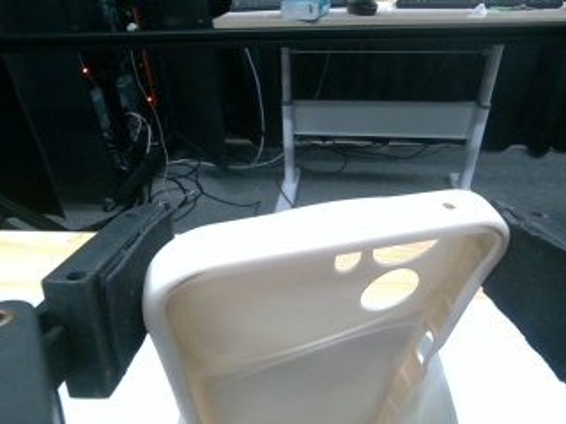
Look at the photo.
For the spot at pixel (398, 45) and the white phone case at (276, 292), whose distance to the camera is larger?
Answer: The spot at pixel (398, 45).
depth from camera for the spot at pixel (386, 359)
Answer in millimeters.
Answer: 114 millimeters.
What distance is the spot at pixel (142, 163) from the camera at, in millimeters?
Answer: 1847 millimeters.
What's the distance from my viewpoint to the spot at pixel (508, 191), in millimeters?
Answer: 1678 millimeters.
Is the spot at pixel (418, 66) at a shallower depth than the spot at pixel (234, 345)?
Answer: No.
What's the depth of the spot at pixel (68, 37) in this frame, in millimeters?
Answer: 959 millimeters.
